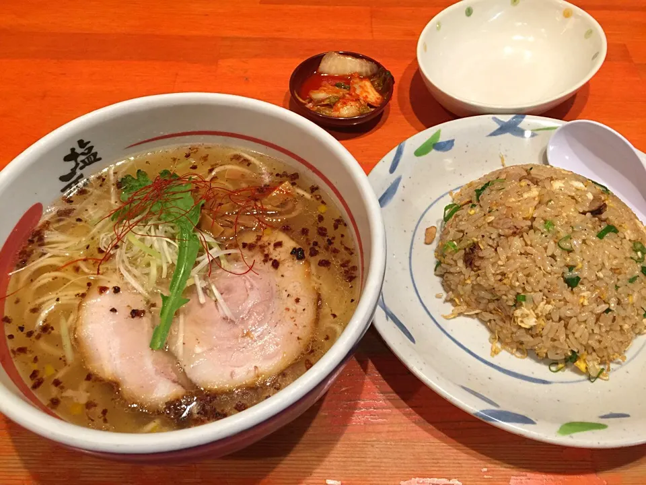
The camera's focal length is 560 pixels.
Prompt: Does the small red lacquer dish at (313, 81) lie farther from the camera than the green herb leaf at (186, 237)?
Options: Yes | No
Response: Yes

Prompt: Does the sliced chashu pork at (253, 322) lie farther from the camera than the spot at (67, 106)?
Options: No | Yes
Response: No

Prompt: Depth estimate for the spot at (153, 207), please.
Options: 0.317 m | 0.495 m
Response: 0.317 m

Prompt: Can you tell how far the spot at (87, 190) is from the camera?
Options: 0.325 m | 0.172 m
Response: 0.325 m

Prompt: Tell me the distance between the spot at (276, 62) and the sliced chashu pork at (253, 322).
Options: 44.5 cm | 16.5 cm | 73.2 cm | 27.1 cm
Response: 27.1 cm

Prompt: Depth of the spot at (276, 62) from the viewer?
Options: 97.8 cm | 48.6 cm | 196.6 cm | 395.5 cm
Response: 48.6 cm

